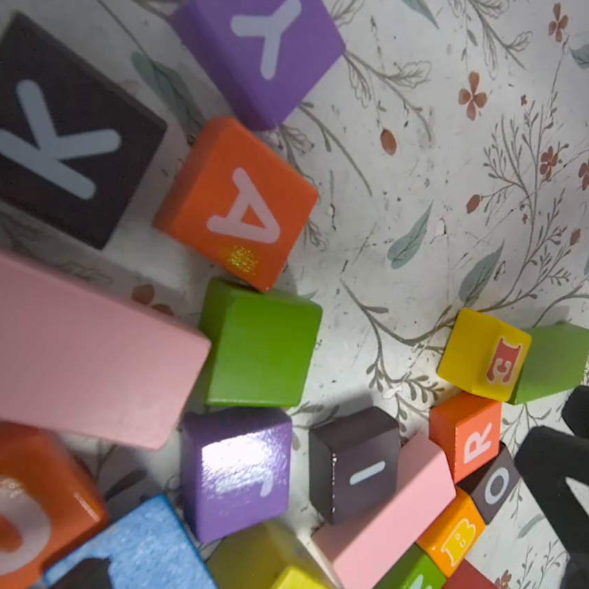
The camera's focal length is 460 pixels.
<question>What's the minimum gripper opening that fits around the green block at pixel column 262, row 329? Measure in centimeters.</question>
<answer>2.9 cm, roughly.</answer>
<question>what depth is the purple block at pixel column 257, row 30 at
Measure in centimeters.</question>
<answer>10.3 cm from the camera.</answer>
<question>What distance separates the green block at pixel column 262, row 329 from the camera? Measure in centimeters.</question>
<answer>It's roughly 12.3 cm from the lens.</answer>
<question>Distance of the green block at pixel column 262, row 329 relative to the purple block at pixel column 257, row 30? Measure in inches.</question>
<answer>About 2.6 in apart.</answer>
